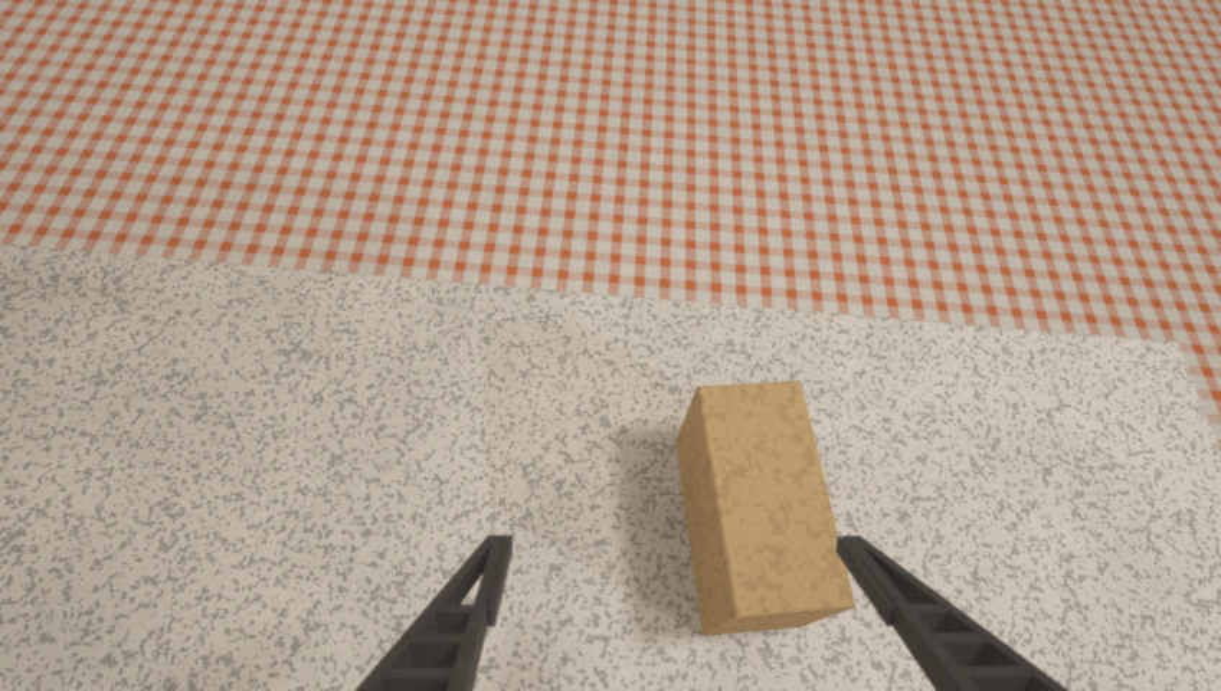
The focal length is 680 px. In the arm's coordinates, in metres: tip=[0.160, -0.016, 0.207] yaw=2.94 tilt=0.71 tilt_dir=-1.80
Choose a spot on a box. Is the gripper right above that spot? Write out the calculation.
Box: pixel (758, 511)
Spot straight below the gripper: (626, 619)
Gap right in the picture ~ 0.041 m
Gap up in the picture ~ 0.028 m
Picture right, in the arm's axes = (cos(yaw), sin(yaw)) = (cos(2.94), sin(2.94)) = (-0.980, 0.200)
Picture up, in the arm's axes = (-sin(yaw), cos(yaw)) = (-0.200, -0.980)
Move = gap right * picture right + gap up * picture up = 0.041 * (-0.980, 0.200) + 0.028 * (-0.200, -0.980) = (-0.046, -0.019) m
Target = tip + move = (0.160, -0.016) + (-0.046, -0.019) = (0.114, -0.035) m
Distance to move = sqrt((-0.046)**2 + (-0.019)**2) = 0.050 m
Lined up (within 0.02 m)? 0.050 >= 0.02, so no
